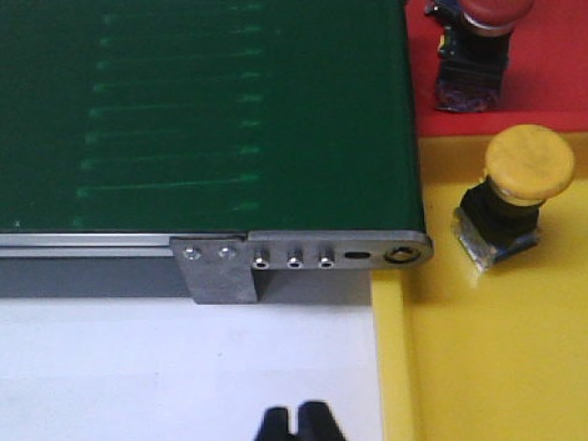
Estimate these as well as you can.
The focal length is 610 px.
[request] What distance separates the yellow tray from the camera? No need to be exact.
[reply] 303 mm
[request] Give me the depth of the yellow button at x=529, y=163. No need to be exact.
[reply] 264 mm
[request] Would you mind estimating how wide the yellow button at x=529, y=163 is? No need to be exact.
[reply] 37 mm
